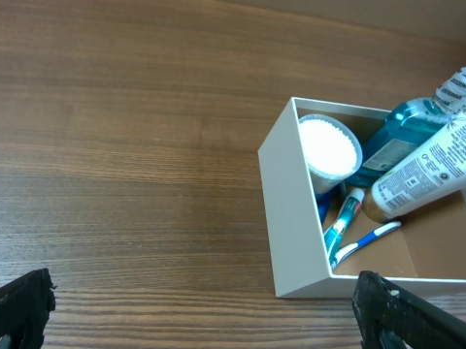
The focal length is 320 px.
**How far does the TCP still need to travel forward to reach the level of the box seen at (442, 257), in inches?**
7.8 in

**If the gripper moves 5 in in the direction it points, is it still short of the teal bottle seen at (414, 121), or not? (yes/no)**
Yes

**how much to nudge the hand left or right for the box seen at (442, 257)
In inches, please.**
Right by 10.3 in

